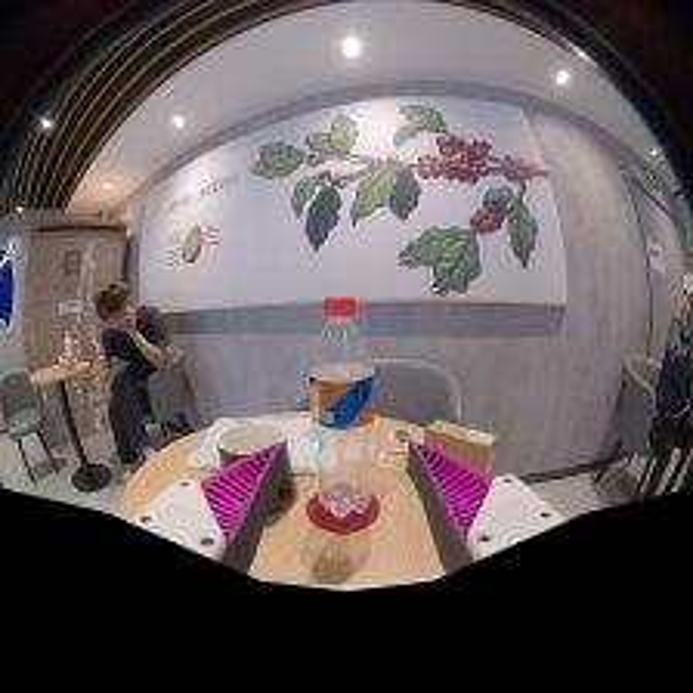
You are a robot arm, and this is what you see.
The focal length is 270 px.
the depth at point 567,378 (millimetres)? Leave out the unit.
1074
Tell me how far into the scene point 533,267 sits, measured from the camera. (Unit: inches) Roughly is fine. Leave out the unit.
40
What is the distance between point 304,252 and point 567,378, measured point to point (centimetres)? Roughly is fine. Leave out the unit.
157
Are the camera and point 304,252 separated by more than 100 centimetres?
yes
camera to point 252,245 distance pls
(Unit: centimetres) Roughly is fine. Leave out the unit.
140
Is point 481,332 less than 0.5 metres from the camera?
no
